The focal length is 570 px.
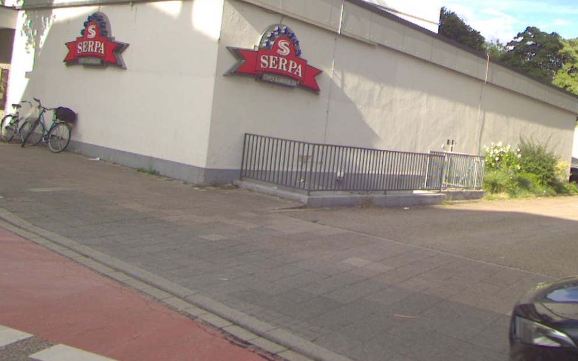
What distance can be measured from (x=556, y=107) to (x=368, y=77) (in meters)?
14.2

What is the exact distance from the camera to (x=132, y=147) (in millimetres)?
13094

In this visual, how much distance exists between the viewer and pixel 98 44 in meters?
13.9

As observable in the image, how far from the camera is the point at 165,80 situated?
1226 cm

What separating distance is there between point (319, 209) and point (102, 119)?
6.29 meters

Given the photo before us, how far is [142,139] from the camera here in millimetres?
12799

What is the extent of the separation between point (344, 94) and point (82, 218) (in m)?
7.54

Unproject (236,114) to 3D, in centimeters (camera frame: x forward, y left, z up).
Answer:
(1158, 102, 127)

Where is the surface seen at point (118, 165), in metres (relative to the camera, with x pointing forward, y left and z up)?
(13.25, 3.66, 0.33)

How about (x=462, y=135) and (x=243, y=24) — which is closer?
(x=243, y=24)

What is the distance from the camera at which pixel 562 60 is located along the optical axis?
202 ft

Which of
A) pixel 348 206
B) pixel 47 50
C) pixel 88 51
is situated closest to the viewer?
pixel 348 206

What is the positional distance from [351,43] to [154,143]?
16.7ft

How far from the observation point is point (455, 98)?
700 inches

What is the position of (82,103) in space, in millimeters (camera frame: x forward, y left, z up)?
(14625, 4885, 1805)

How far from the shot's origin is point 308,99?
510 inches

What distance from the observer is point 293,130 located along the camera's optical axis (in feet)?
41.8

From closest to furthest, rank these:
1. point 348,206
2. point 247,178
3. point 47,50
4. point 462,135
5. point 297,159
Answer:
point 348,206 < point 247,178 < point 297,159 < point 47,50 < point 462,135

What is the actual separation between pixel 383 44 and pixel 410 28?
4.23 ft

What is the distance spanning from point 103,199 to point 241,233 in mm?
2593

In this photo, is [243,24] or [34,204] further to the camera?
[243,24]

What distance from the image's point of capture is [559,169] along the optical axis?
79.4 ft

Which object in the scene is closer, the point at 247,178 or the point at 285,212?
the point at 285,212
